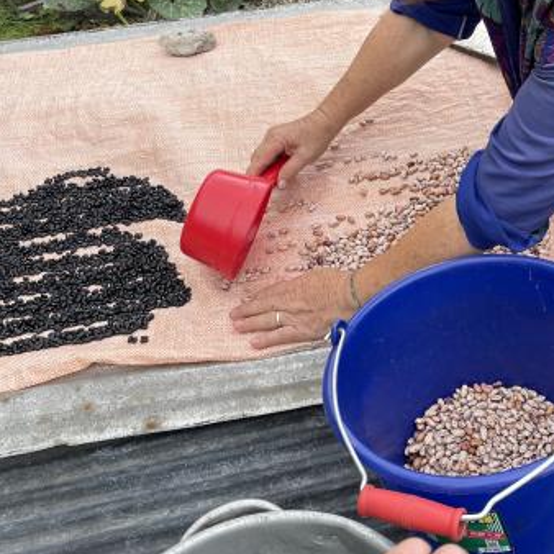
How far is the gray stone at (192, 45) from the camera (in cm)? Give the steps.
Edges: (162, 48), (216, 40)
Real size ~ 15.1 cm
Apparent size = sqrt((216 - 162)**2 + (48 - 40)**2) = 55 px
Focal length ~ 950 px
Distance = focal length * real size / apparent size = 950 * 15.1 / 55 = 260.8 cm
